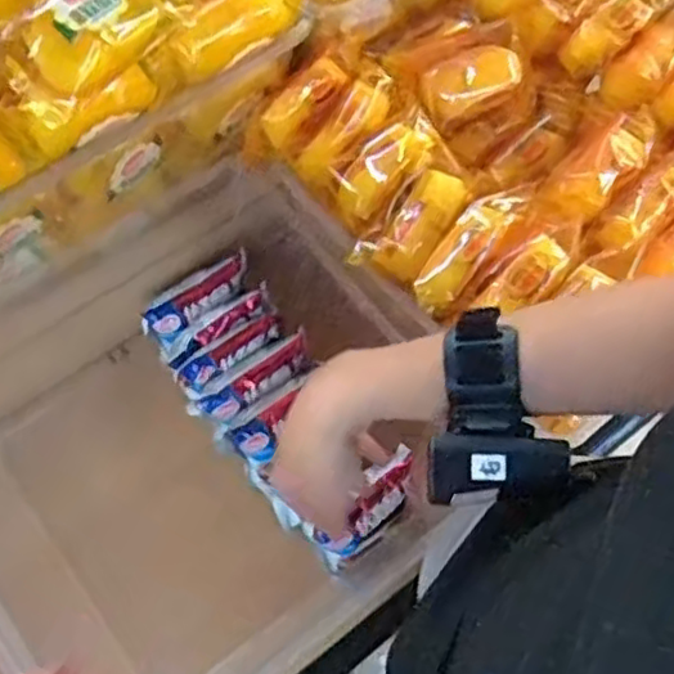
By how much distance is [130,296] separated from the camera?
2.063ft

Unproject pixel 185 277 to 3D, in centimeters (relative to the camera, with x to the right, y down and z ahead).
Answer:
(-11.9, -4.7, 62.6)

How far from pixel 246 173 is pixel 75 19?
18.3 cm

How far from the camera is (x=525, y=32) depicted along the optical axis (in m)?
0.585

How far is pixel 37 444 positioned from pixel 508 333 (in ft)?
1.373

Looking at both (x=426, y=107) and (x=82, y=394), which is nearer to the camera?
(x=426, y=107)

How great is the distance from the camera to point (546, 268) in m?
0.496

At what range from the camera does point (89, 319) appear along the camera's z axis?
0.626 meters

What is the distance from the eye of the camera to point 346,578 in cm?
59.6

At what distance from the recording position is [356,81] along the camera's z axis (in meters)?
0.560

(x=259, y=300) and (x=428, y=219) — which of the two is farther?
(x=259, y=300)

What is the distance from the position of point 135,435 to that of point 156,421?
0.021m

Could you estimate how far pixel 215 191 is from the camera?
0.572 m

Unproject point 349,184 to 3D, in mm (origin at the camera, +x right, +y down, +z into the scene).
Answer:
(8, -101, 533)

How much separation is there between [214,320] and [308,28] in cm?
22.2

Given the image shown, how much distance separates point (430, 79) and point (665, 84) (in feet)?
0.530

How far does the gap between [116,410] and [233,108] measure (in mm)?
278

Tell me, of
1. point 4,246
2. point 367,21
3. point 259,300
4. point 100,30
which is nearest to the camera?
point 100,30

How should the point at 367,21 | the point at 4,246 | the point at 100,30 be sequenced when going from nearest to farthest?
the point at 100,30
the point at 4,246
the point at 367,21

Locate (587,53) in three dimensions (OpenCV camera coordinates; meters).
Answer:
(0.180, -0.204, 0.581)

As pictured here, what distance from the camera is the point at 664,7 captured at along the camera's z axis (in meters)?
0.611

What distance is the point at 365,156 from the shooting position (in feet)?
1.754
